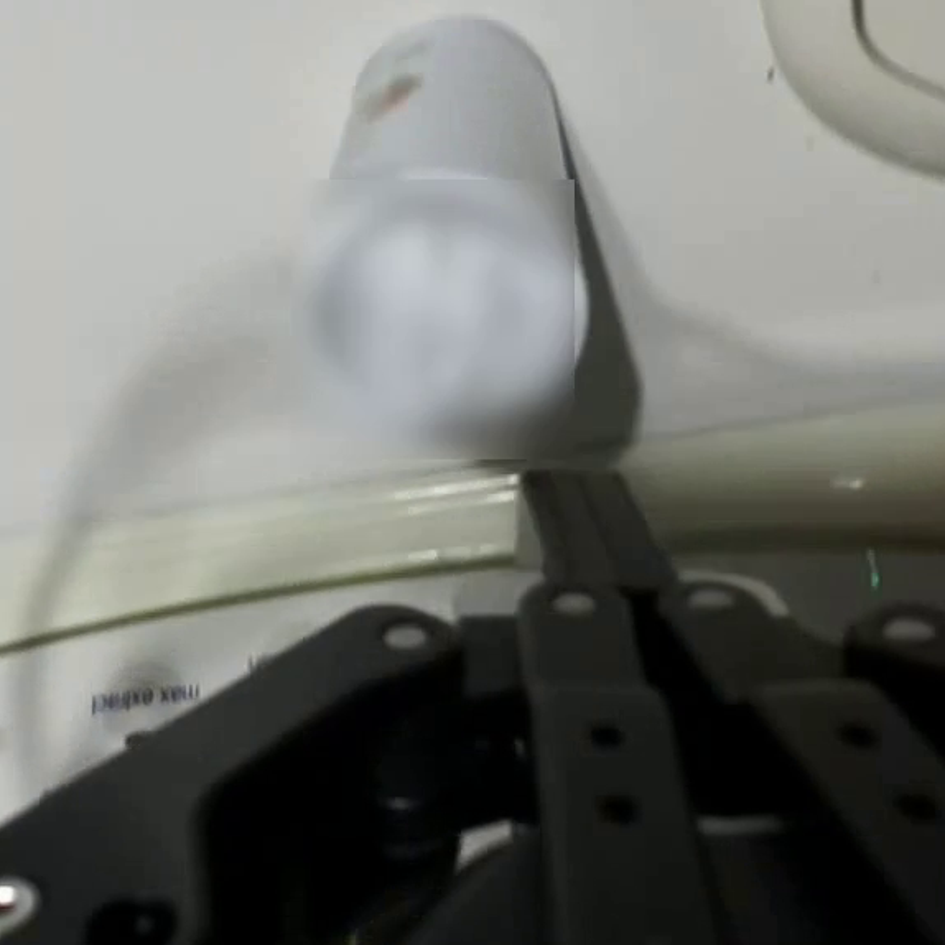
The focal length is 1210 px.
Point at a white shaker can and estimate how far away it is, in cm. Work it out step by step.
Location: (446, 297)
Edges: (311, 234), (575, 234)
Apparent size = 575 - 311 = 264 px
Actual size ≈ 3.5 cm
Depth = focal length × actual size / apparent size = 1210 × 3.5 / 264 = 16.0 cm
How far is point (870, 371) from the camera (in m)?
0.26
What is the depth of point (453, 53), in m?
0.21
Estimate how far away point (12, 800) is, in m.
0.26
